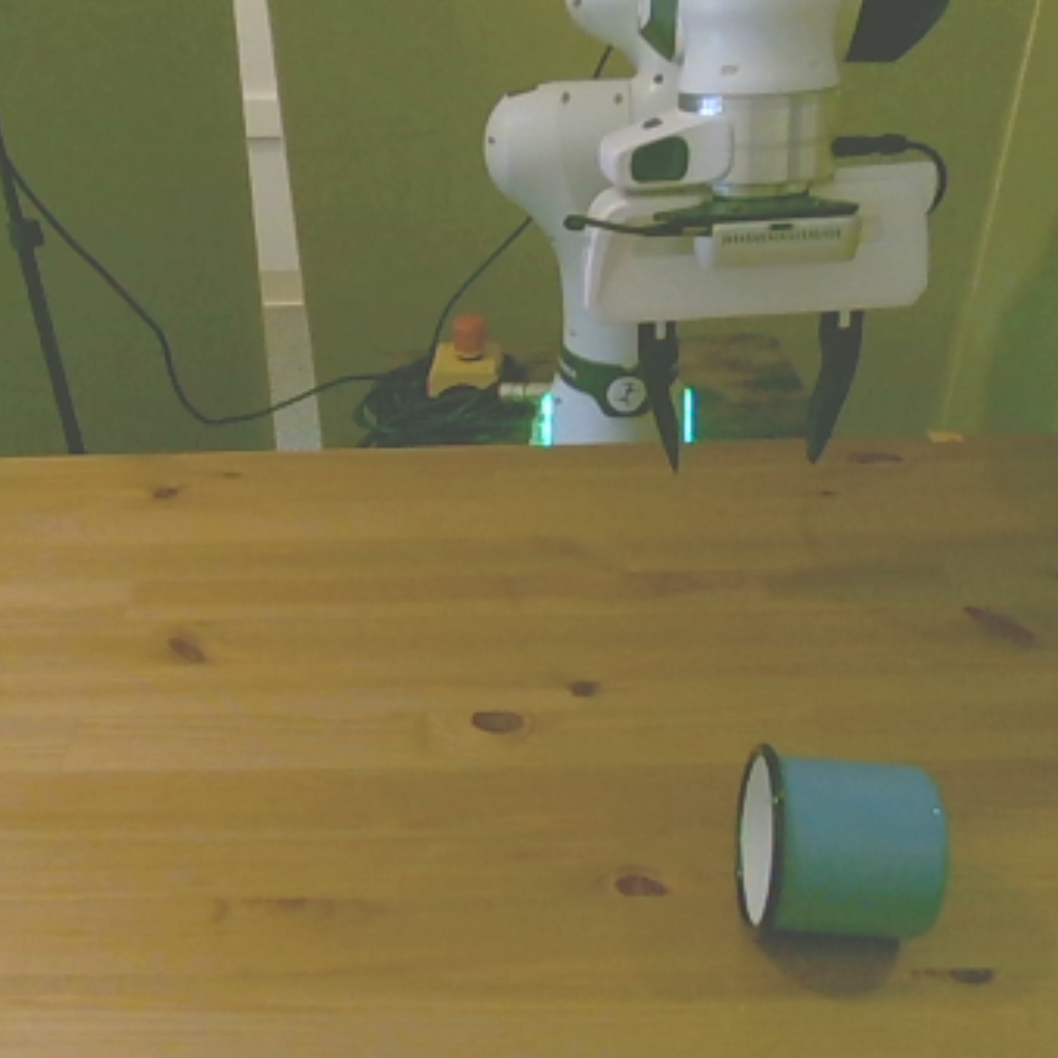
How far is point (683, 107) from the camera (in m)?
0.673
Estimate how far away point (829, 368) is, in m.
0.733
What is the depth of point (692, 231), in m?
0.696
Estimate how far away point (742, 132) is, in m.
0.647
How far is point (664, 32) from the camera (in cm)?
69.1
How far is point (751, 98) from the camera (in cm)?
63.8
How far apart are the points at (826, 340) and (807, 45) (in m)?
0.171
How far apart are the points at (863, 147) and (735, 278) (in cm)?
9.8
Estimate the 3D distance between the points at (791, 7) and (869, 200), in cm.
12.0
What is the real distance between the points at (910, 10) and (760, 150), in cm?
14.3
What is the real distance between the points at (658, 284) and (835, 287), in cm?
10.2
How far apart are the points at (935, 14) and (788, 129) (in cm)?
14.9
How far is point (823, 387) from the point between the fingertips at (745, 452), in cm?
6.3
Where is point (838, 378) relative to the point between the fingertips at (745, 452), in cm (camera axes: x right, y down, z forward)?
4.7, -4.3, -3.5
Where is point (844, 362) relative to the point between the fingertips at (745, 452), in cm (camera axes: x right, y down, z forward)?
5.0, -5.1, -4.0
